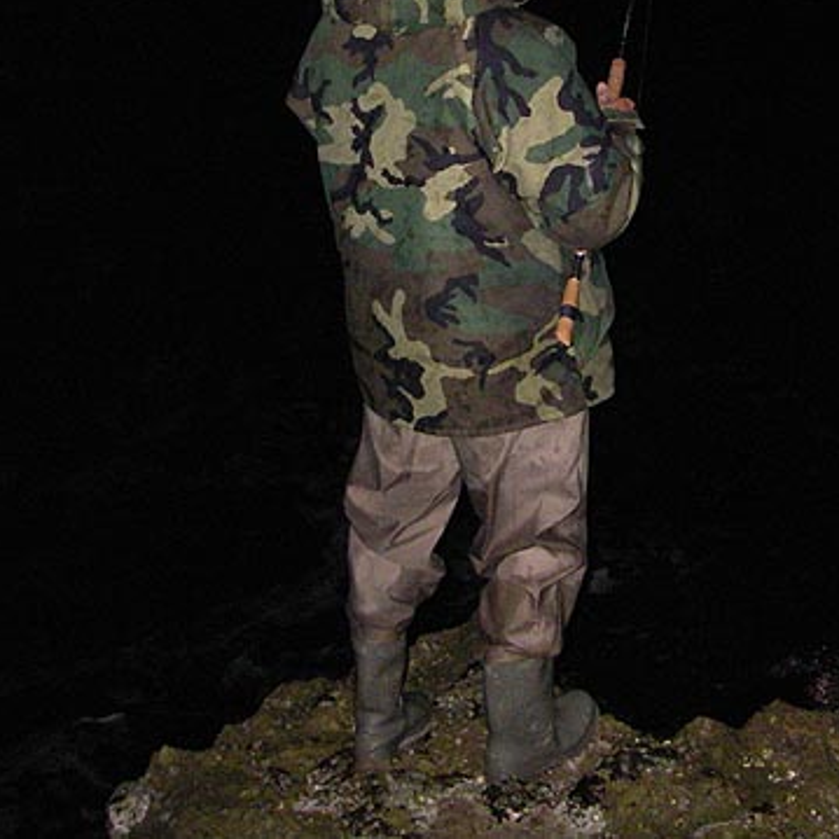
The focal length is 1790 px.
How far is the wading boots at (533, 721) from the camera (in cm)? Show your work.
Edges: (534, 657), (534, 782)
Actual size ≈ 23.9 cm
Size in pixels = 782 − 657 = 125 px
Distance from the camera = focal length × actual size ÷ size in pixels = 1790 × 23.9 ÷ 125 = 342.2 cm
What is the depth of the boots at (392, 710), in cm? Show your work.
Edges: (375, 632), (376, 771)
Actual size ≈ 27.2 cm
Size in pixels = √((376 − 375)² + (771 − 632)²) = 139 px
Distance from the camera = focal length × actual size ÷ size in pixels = 1790 × 27.2 ÷ 139 = 350.3 cm
